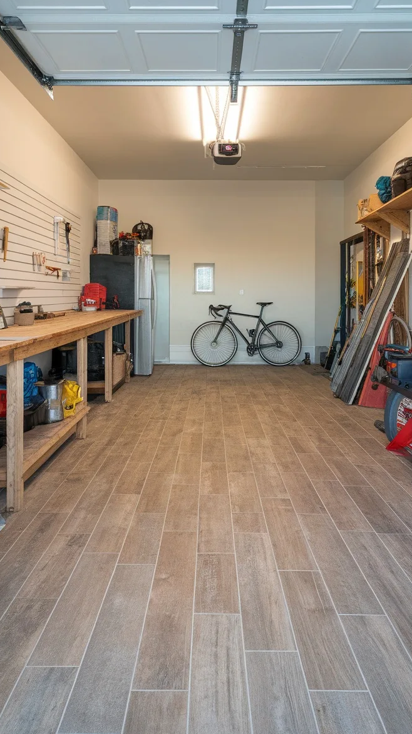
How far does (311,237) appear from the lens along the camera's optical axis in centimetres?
875

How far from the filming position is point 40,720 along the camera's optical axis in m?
1.31

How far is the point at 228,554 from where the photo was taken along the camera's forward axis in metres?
2.21

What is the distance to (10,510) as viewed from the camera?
2654mm

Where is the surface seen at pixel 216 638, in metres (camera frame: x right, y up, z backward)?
(0.03, -0.89, -1.64)

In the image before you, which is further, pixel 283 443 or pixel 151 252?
pixel 151 252

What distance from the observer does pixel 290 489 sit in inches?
118

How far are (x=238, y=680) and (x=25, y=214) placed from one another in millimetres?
4604

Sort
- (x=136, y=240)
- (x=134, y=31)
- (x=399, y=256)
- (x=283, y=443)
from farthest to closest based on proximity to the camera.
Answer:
(x=136, y=240), (x=399, y=256), (x=283, y=443), (x=134, y=31)

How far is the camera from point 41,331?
135 inches

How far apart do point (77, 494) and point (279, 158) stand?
19.5 ft

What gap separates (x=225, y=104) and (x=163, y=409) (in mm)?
3204

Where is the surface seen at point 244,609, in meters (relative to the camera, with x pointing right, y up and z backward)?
(0.14, -0.87, -1.80)

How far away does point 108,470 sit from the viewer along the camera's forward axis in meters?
3.36

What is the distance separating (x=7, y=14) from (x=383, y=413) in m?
4.40

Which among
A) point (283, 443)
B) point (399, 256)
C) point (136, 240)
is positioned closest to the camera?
point (283, 443)

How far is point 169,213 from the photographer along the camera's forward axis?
872 centimetres

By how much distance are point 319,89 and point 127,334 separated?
13.1ft

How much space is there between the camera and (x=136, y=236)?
26.6 feet

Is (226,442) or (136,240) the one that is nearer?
(226,442)

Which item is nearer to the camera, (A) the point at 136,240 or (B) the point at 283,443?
(B) the point at 283,443

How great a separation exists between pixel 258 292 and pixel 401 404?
5.37 m

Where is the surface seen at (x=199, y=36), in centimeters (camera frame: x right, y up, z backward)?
(-3, 173, -265)
